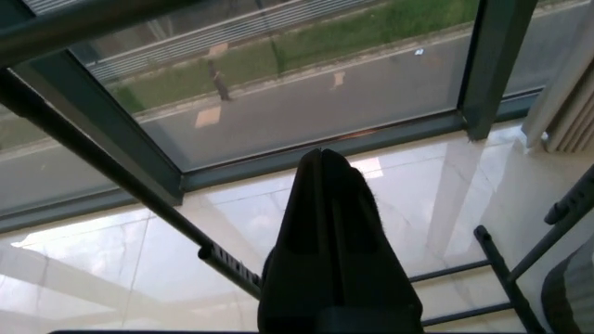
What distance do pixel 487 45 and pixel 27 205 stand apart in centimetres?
232.9

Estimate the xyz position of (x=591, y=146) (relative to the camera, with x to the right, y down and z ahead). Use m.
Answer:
(1.178, -0.093, 1.192)

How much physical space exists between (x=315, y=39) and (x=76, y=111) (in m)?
0.858

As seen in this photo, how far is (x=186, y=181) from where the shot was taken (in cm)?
150.9

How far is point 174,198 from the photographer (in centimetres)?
145.5

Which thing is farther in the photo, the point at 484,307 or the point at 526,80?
the point at 526,80

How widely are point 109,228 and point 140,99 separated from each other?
0.737 m

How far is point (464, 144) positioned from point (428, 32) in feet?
1.741

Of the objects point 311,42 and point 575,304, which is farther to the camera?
point 311,42

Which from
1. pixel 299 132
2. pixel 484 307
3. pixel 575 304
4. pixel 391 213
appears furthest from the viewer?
pixel 299 132

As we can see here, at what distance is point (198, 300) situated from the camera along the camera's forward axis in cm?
120.7

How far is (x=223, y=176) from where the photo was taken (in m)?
1.470

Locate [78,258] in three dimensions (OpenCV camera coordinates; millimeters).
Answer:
(-1047, 432, 1451)

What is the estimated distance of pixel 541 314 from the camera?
3.054ft

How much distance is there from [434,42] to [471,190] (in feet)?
1.940

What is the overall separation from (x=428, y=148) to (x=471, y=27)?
0.501 meters

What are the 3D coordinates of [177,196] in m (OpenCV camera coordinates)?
(-0.575, 0.133, 1.484)

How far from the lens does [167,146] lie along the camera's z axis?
139.5 centimetres

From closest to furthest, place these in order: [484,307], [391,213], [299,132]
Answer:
[484,307]
[391,213]
[299,132]

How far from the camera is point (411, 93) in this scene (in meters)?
1.280

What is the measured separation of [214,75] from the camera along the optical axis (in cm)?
112.0

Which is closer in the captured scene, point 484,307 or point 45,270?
point 484,307

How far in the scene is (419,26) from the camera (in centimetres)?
103.9
